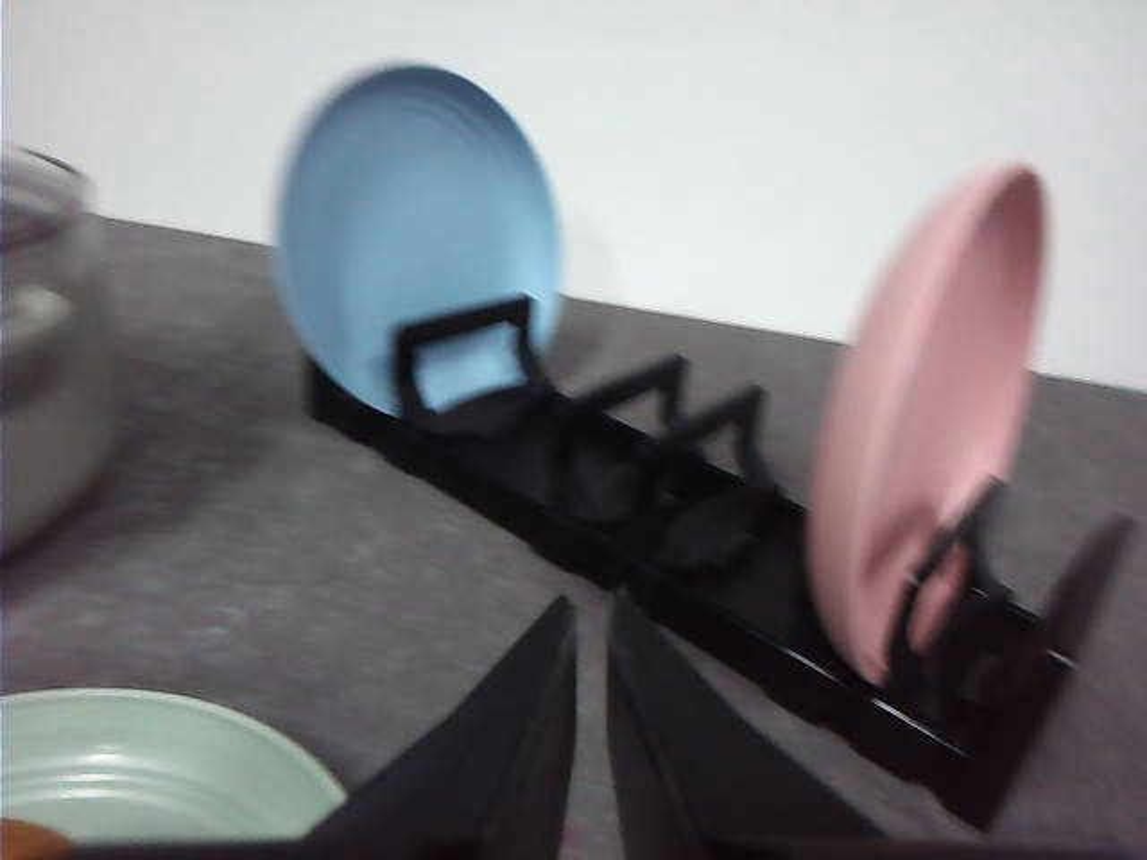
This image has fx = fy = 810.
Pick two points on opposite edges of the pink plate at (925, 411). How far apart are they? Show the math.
Real size ~ 16.7 cm
Edges: (853, 665), (994, 169)
Size in the image = sqrt((994 - 853)**2 + (665 - 169)**2) = 516 px
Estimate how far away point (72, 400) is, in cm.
31.0
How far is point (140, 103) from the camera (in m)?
0.73
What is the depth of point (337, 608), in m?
0.34
